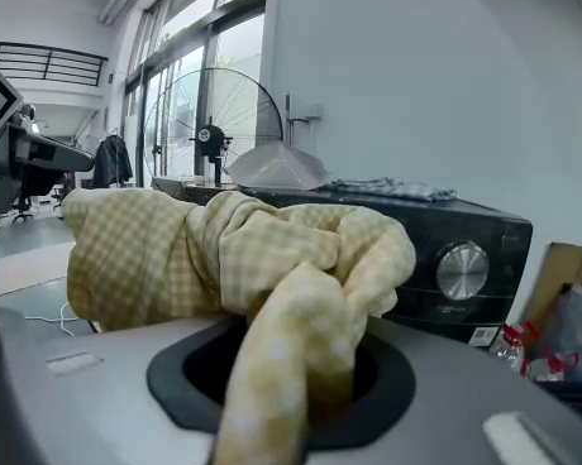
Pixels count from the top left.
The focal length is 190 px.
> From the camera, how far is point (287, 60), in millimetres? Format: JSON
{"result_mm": 869}
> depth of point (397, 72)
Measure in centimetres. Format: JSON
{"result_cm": 67.1}
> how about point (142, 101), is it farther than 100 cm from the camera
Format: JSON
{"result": true}
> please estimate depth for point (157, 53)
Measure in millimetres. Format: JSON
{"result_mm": 1692}
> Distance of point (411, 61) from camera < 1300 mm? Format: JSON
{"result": true}
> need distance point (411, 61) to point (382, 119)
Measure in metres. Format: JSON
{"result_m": 0.345}
